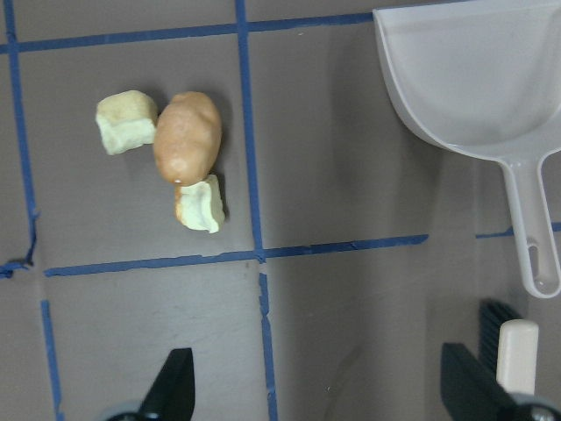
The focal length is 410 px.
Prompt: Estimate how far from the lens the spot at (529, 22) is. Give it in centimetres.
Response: Estimated at 42.1 centimetres.

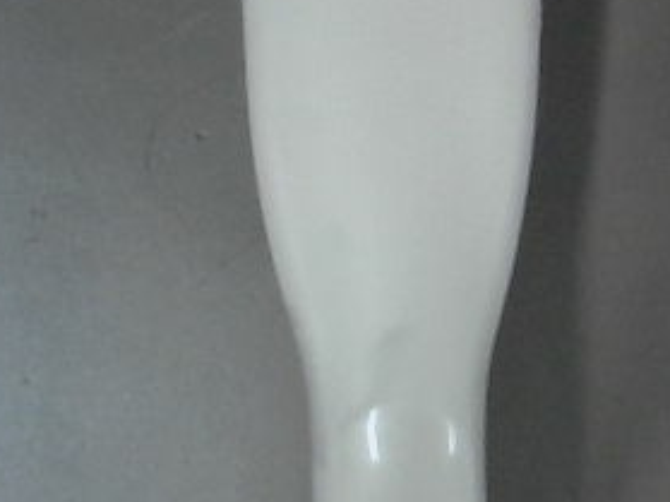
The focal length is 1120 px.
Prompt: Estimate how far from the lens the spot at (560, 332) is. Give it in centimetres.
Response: Estimated at 20.8 centimetres.

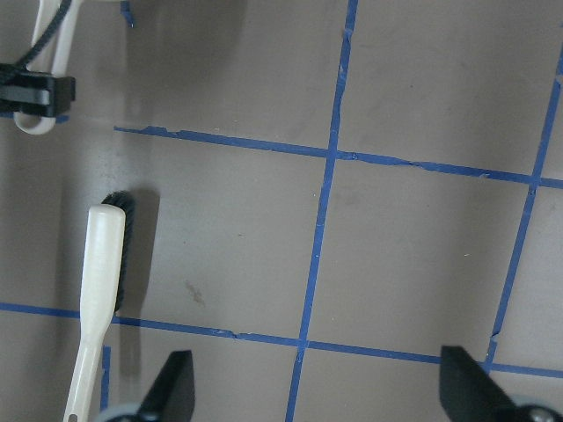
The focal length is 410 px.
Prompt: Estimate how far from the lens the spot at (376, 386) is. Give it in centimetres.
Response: Estimated at 52.8 centimetres.

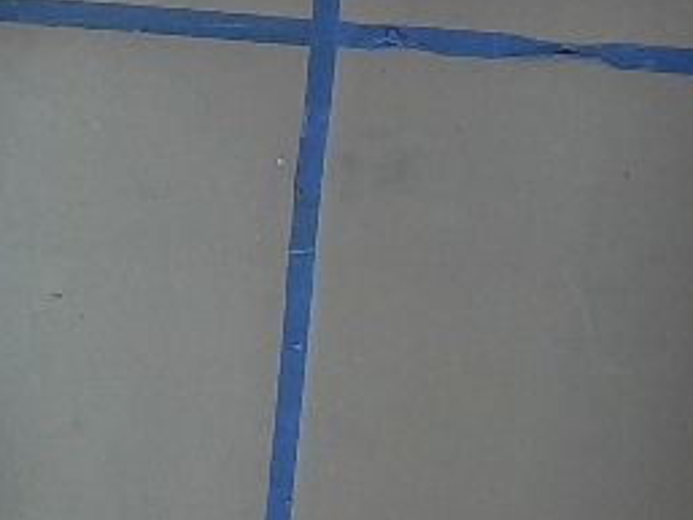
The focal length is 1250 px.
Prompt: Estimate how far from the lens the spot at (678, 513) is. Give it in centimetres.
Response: Estimated at 52.6 centimetres.

